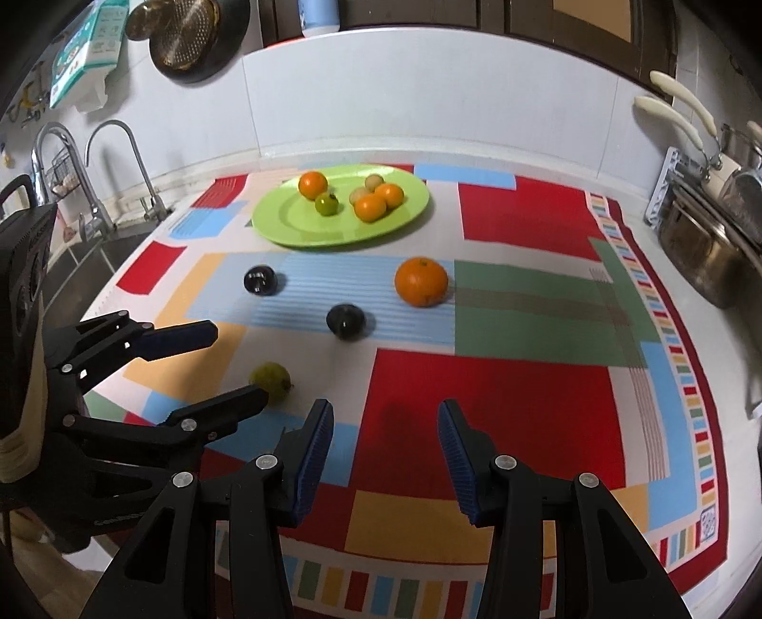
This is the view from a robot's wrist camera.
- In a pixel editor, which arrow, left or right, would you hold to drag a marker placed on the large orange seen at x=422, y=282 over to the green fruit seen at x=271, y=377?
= left
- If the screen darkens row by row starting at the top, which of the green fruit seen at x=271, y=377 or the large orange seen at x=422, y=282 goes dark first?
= the large orange
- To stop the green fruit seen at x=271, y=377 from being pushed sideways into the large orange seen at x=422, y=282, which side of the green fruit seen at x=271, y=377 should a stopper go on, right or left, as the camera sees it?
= right
